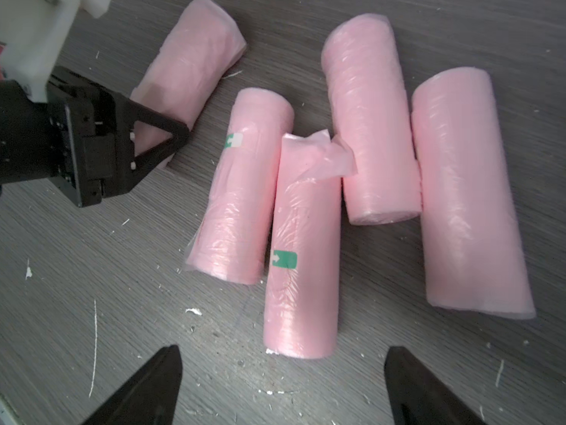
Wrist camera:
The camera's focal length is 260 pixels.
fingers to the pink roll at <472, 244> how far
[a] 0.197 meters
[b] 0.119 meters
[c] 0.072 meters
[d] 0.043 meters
[b]

